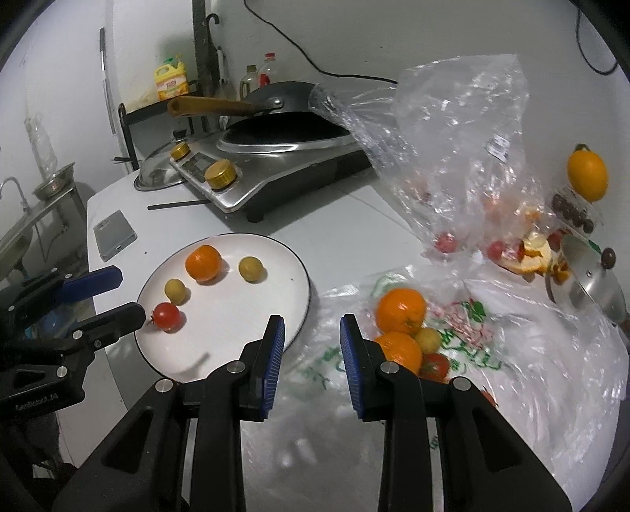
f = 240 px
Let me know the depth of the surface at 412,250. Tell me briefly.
Looking through the camera, the surface at 412,250 is about 0.291 m away.

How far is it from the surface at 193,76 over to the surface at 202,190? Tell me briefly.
The surface at 193,76 and the surface at 202,190 sit about 0.931 m from each other.

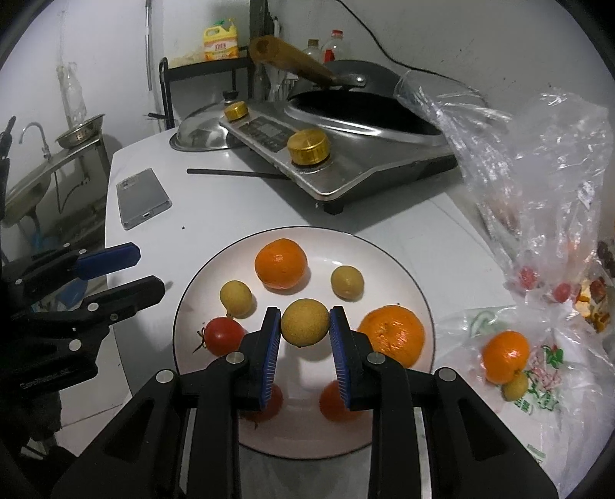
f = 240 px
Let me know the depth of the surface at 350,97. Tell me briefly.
Looking through the camera, the surface at 350,97 is about 0.321 m away.

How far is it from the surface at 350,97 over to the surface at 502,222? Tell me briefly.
The surface at 350,97 and the surface at 502,222 sit about 0.297 m from each other.

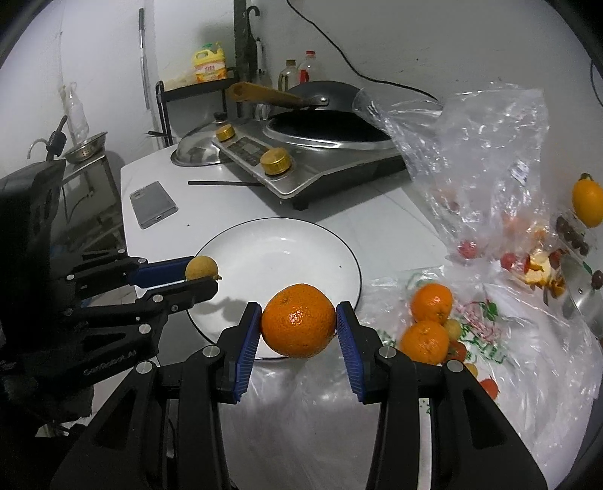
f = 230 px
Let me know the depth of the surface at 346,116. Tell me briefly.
Looking through the camera, the surface at 346,116 is about 0.412 m away.

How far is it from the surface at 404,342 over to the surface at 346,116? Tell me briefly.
The surface at 404,342 and the surface at 346,116 sit about 0.420 m from each other.

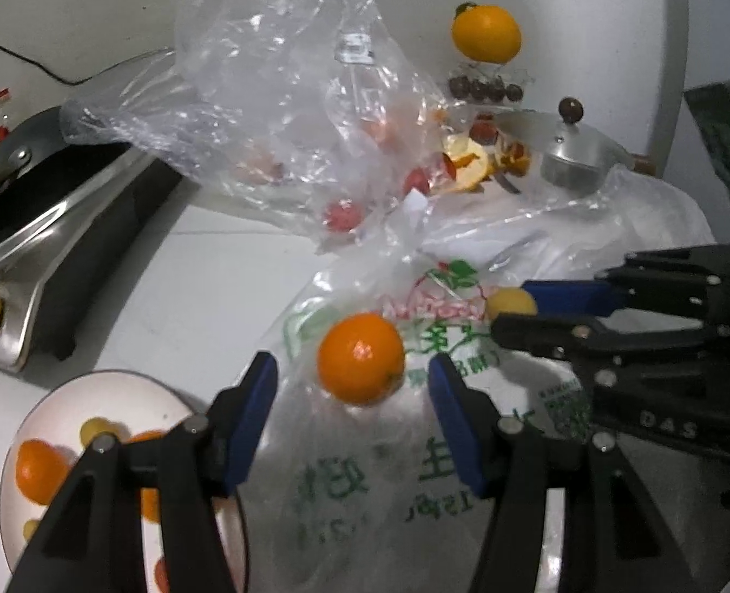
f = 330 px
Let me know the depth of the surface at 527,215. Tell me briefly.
Looking through the camera, the surface at 527,215 is about 0.170 m away.

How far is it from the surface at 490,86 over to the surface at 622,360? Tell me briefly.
The surface at 490,86 and the surface at 622,360 sit about 0.436 m from each other.

